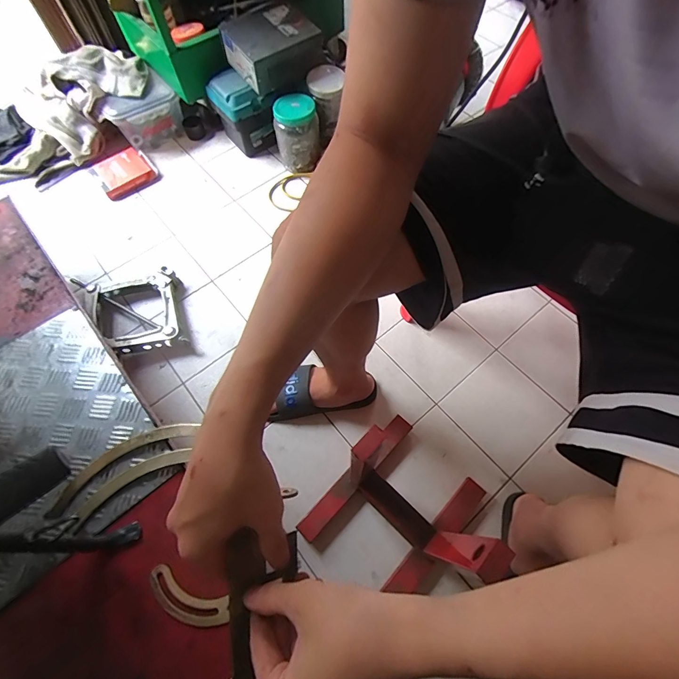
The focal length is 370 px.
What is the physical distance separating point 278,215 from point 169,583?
880mm

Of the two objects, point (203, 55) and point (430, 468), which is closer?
point (430, 468)

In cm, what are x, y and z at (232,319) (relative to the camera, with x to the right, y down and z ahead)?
(-25.7, -4.9, 89.8)

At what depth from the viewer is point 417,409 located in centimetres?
80.0

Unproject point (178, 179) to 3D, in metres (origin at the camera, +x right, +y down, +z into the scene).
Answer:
(-0.474, -0.473, 1.097)

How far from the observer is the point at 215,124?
115.0 cm

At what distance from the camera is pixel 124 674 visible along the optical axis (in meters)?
0.47

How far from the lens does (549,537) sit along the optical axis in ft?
1.51

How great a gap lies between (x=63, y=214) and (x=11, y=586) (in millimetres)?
962

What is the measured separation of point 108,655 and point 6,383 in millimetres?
455

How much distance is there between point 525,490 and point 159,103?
1.33 meters

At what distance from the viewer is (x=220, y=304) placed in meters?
0.92

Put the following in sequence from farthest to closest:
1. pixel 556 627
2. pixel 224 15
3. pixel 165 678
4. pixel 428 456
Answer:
pixel 224 15 > pixel 428 456 > pixel 165 678 > pixel 556 627

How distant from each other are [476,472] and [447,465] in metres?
0.06

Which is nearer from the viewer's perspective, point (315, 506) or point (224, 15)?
point (315, 506)

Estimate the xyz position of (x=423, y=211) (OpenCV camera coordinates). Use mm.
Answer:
(79, -121, 351)

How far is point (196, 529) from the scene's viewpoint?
0.25 m

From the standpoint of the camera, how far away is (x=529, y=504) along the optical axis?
65.1cm

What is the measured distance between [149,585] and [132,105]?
3.759 ft

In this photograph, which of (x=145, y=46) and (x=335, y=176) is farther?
(x=145, y=46)

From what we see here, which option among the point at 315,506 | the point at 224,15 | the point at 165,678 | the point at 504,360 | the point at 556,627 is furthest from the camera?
the point at 224,15

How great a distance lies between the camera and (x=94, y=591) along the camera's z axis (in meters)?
0.50

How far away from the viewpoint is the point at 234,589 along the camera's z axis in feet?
0.90
